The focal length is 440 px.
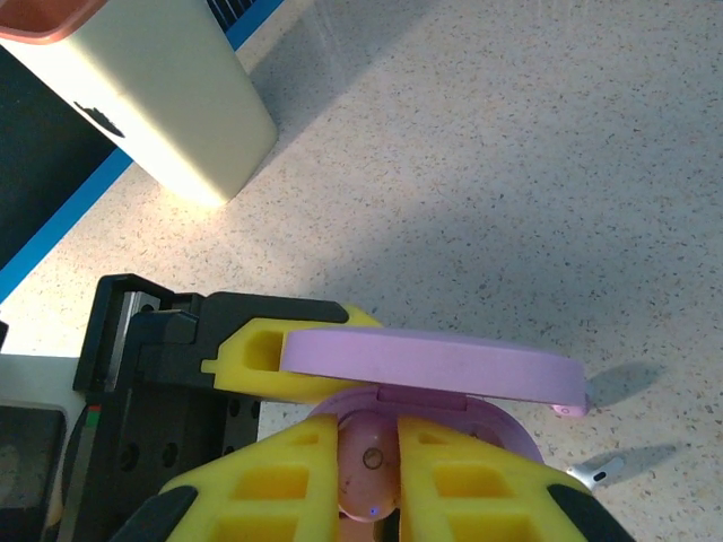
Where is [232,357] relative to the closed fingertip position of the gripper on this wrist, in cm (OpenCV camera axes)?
(-3.5, -1.4, 2.1)

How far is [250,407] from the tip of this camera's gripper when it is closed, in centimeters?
7.8

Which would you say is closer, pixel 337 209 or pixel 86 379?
pixel 86 379

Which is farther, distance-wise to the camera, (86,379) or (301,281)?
(301,281)

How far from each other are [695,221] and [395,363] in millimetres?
335

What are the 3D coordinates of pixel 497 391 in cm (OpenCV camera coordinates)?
(2.1, 1.8, 7.0)

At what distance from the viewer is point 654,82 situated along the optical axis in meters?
0.375

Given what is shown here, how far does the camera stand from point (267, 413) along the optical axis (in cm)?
34.0

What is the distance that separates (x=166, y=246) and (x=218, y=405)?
1.177 ft

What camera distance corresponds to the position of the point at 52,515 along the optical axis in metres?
0.110

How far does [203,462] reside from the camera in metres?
0.138

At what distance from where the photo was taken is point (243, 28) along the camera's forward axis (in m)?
0.630

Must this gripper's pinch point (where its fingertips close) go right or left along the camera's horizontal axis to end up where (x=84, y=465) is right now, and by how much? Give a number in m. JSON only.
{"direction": "left", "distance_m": 0.070}

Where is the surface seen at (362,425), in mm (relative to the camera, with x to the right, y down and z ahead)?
(0, 30, 89)

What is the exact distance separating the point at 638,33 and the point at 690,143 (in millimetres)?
140

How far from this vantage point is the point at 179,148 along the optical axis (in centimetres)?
39.1

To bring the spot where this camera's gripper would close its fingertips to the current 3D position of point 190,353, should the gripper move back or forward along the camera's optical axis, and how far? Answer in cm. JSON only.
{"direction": "forward", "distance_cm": 2.1}

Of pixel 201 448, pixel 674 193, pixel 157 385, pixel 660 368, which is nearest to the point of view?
pixel 157 385

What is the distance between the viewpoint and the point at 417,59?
0.480m

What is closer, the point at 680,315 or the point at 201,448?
the point at 201,448

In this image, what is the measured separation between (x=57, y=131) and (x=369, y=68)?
1.276 ft

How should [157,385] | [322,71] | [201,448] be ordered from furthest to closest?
[322,71] > [201,448] > [157,385]

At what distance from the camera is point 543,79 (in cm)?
41.3

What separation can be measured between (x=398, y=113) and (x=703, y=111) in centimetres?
25.8

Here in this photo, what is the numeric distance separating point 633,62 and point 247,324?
0.438 m

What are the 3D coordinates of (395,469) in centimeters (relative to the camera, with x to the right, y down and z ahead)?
(0.7, 3.9, 9.0)

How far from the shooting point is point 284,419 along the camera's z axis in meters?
0.333
